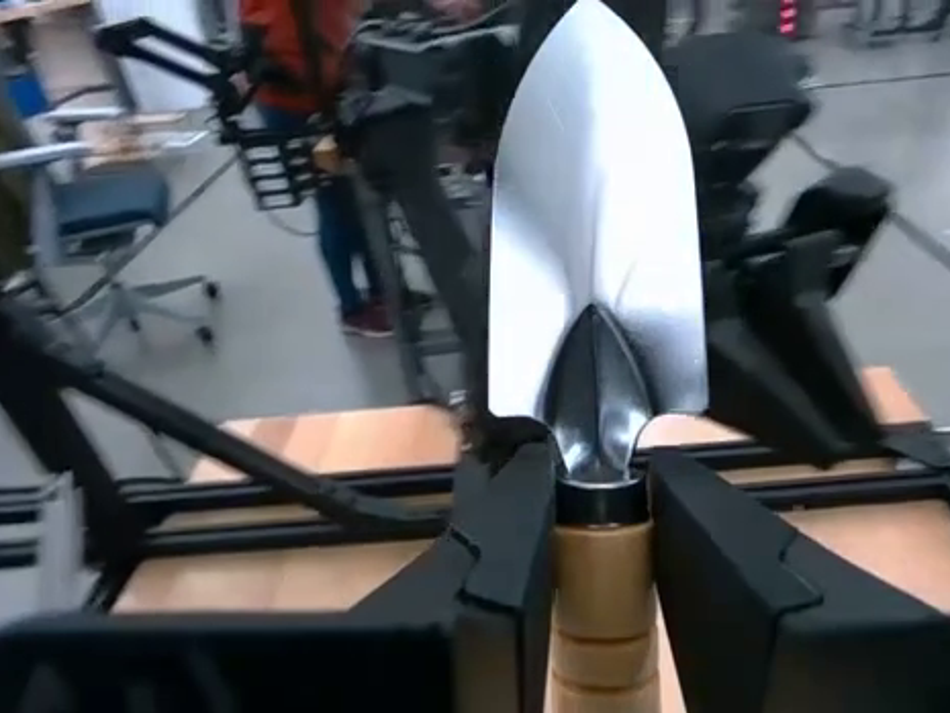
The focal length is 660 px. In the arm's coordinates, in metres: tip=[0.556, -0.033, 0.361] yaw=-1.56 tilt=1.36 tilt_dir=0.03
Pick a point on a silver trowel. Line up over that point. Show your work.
Silver trowel: at (595, 244)
Going straight down, the gripper lands at: (609, 479)
Offset right in the image ≈ 0.000 m
Offset up in the image ≈ 0.016 m
Image right, in the arm's axes = (cos(yaw), sin(yaw)) = (cos(-1.56), sin(-1.56)) = (0.011, -1.000)
Image up, in the arm's axes = (-sin(yaw), cos(yaw)) = (1.000, 0.011)
Move = offset right * image right + offset up * image up = 0.000 * (0.011, -1.000) + 0.016 * (1.000, 0.011) = (0.016, 0.000) m
New position = tip + move = (0.556, -0.033) + (0.016, 0.000) = (0.572, -0.033) m
Length of the move = sqrt(0.016^2 + 0.000^2) = 0.016 m
Lined up before moving (within 0.02 m)? 0.016 < 0.02, so yes
